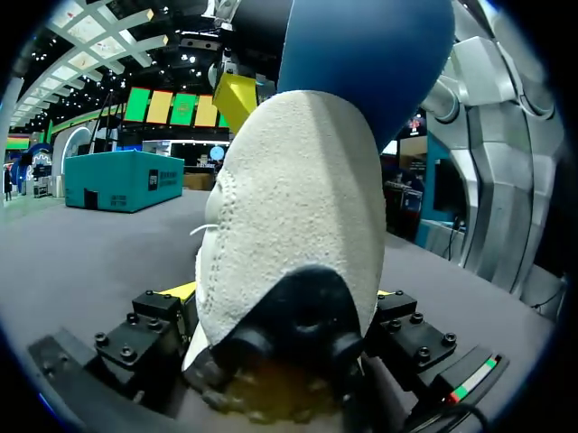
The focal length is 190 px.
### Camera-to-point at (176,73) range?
370.2 cm.

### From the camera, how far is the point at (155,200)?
44.7 cm.

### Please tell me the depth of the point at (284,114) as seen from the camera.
5.7 cm.

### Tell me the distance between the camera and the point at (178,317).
6.6 cm.

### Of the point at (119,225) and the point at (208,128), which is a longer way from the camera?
The point at (208,128).

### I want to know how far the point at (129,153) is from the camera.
30.0 cm.

